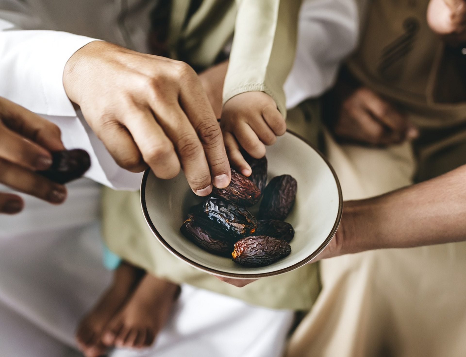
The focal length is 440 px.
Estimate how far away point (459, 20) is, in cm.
39.9
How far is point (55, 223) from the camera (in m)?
0.51
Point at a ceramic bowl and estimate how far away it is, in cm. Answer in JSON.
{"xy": [303, 214], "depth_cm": 34.6}
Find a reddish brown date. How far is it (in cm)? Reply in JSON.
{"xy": [259, 250], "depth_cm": 31.2}
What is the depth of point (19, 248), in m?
0.48
